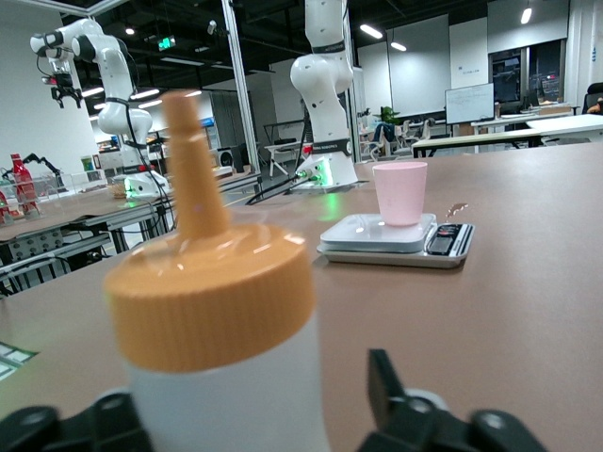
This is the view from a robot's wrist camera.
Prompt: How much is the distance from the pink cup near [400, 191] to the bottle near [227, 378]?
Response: 17.8 in

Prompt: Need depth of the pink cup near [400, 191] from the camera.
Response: 19.6 in

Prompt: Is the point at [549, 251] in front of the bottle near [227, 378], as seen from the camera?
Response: nope

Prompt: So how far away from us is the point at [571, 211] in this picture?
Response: 23.9 in

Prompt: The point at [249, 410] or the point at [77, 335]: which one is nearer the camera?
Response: the point at [249, 410]

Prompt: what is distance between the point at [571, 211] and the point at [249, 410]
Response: 27.6 in

